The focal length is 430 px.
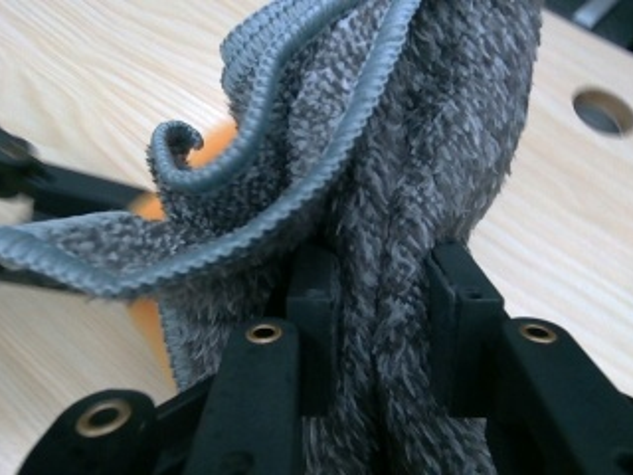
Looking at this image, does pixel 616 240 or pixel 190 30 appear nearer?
pixel 616 240

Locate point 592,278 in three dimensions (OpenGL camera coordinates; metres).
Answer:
(0.163, -0.024, -0.245)

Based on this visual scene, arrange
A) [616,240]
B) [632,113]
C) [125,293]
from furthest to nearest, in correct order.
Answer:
[632,113] > [616,240] > [125,293]

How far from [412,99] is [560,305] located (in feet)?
0.642

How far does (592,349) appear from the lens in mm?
224

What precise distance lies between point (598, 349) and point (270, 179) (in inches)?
8.77

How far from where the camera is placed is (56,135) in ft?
0.869

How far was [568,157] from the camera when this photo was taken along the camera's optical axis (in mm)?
288

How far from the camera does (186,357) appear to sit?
9.6 cm

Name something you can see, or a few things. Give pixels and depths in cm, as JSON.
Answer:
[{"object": "bunched cloth", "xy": [396, 149], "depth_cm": 9.2}]

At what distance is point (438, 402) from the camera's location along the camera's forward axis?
82 millimetres

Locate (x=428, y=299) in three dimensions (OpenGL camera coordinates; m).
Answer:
(0.023, -0.013, -0.088)

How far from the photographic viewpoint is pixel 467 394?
0.076 metres

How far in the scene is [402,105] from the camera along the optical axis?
93 millimetres

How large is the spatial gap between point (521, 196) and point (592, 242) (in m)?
0.051

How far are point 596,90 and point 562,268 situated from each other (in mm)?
172

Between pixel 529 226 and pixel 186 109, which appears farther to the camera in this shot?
pixel 186 109

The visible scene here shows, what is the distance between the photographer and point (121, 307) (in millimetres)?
217
